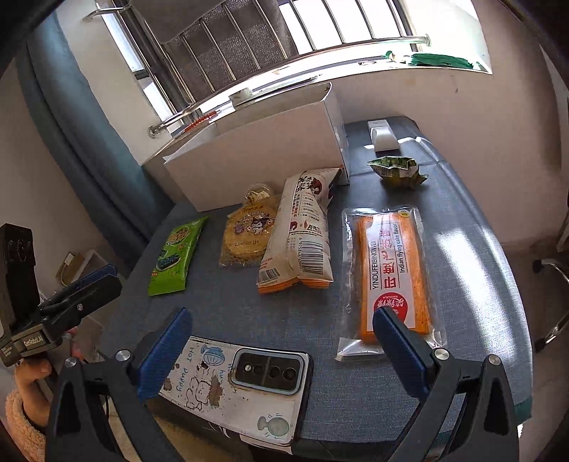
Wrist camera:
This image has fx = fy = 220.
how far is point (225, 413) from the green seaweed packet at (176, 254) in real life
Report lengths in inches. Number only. 9.5
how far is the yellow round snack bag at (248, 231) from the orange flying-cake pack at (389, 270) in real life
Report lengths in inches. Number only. 6.4
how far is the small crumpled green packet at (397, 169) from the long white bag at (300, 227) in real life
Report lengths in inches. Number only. 5.5
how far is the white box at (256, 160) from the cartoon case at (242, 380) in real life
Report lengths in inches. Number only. 10.3
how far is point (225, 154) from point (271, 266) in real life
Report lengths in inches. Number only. 7.3
